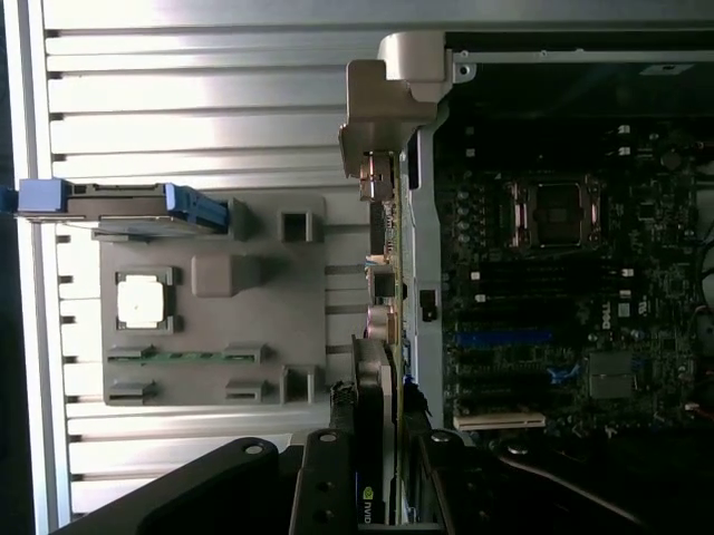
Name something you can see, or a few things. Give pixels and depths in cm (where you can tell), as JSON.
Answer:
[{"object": "small pale emblem", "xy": [367, 515]}, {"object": "gpu", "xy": [374, 424], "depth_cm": 13.4}]

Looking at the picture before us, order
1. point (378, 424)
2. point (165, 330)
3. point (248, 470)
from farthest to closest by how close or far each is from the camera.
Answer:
1. point (165, 330)
2. point (378, 424)
3. point (248, 470)

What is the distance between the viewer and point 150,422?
437 millimetres

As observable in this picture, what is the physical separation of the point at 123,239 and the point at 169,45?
0.199 m

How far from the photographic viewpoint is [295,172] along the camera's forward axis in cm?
43.4

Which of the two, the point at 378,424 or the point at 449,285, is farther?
the point at 449,285

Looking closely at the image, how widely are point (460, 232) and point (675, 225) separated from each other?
21.5 cm

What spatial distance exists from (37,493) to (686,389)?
65.7 cm

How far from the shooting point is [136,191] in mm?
277

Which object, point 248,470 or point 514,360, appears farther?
point 514,360

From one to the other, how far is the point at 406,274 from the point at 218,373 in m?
0.240

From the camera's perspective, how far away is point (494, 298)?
16.51 inches

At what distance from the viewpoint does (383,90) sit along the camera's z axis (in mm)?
131

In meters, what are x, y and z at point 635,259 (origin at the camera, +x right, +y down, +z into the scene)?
(0.275, -0.013, 0.428)

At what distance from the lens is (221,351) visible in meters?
0.429

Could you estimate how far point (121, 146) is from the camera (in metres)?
0.429

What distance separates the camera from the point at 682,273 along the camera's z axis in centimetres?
43.0

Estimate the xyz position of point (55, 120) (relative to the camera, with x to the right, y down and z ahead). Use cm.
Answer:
(-29.6, -15.0, 42.8)
